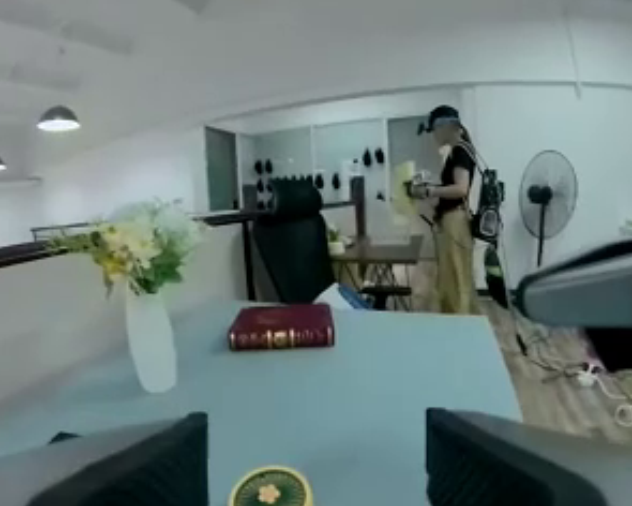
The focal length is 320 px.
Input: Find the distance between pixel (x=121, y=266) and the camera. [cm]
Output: 39.0cm
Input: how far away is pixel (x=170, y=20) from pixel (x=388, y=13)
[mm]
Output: 2767mm
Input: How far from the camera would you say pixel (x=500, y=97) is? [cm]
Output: 270.7cm
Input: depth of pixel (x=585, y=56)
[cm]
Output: 229.4cm
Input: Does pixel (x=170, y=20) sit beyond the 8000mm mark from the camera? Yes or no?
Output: no
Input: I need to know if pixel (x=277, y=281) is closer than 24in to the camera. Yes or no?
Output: no
